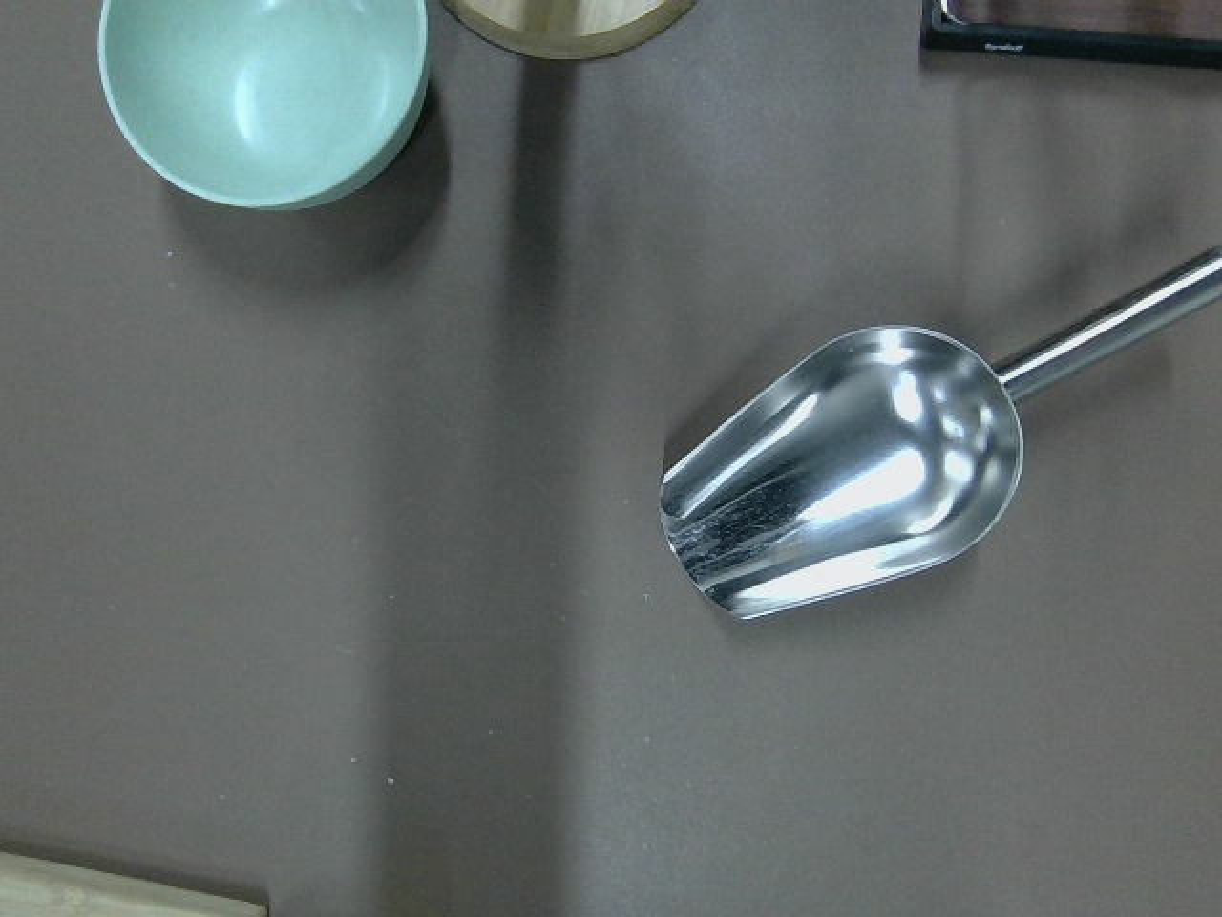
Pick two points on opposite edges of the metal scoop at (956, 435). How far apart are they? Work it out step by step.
True size ≈ 8.3 cm
Edges: (924, 330), (986, 532)
Size in the image = √((986 − 924)² + (532 − 330)²) = 211 px
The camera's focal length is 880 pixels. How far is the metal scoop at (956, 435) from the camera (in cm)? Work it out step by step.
Distance = focal length × true size ÷ size in the image = 880 × 8.3 ÷ 211 = 34.6 cm
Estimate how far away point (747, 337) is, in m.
0.389
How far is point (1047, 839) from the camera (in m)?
0.379
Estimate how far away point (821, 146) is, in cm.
38.7
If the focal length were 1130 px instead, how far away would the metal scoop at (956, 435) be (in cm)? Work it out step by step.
Distance = focal length × true size ÷ size in the image = 1130 × 8.3 ÷ 211 = 44.5 cm
